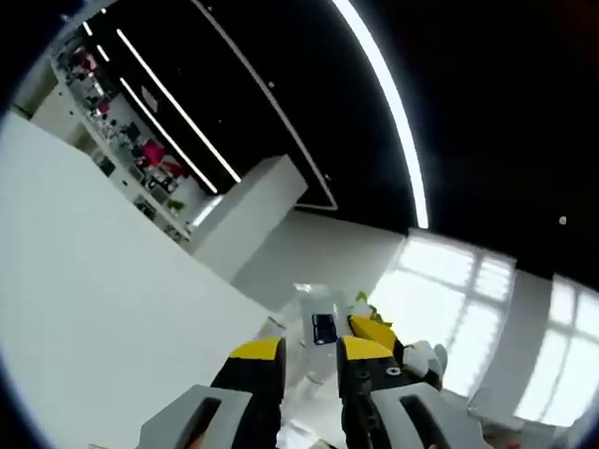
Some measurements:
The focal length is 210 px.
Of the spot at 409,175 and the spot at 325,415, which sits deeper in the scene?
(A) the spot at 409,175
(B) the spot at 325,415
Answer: (A)
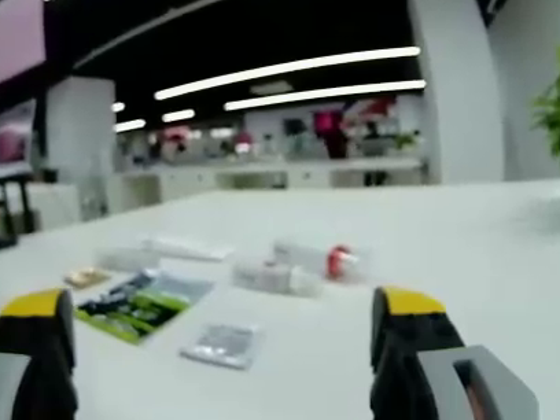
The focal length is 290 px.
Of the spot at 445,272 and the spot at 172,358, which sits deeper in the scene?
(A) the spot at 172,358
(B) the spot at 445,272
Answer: (B)
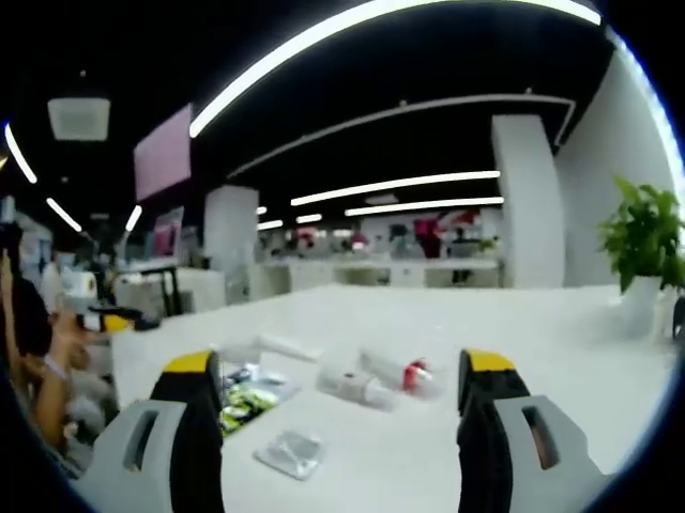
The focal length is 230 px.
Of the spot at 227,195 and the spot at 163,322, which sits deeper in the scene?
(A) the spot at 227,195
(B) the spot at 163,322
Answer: (A)
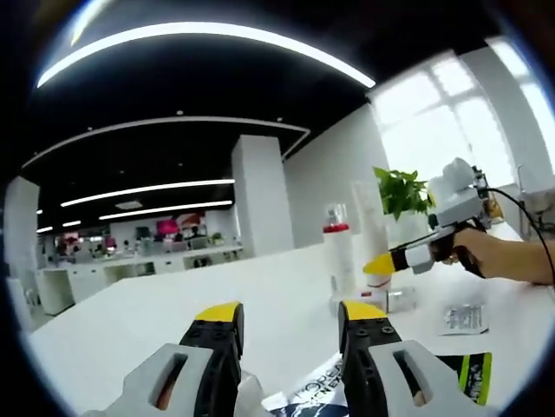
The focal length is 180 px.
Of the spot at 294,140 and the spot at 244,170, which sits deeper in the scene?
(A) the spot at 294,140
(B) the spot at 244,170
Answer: (A)
